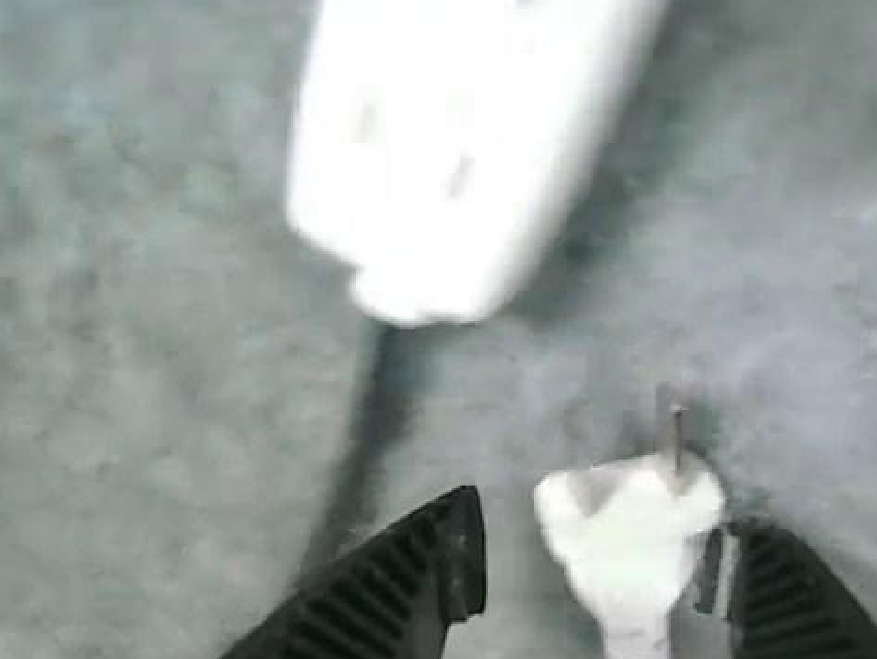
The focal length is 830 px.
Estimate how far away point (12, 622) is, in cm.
18.6
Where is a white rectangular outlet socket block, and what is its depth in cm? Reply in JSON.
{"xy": [473, 60], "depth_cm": 8.5}
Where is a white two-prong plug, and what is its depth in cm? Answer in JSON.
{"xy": [627, 524], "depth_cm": 11.3}
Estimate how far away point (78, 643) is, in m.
0.182
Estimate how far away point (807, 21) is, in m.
0.091
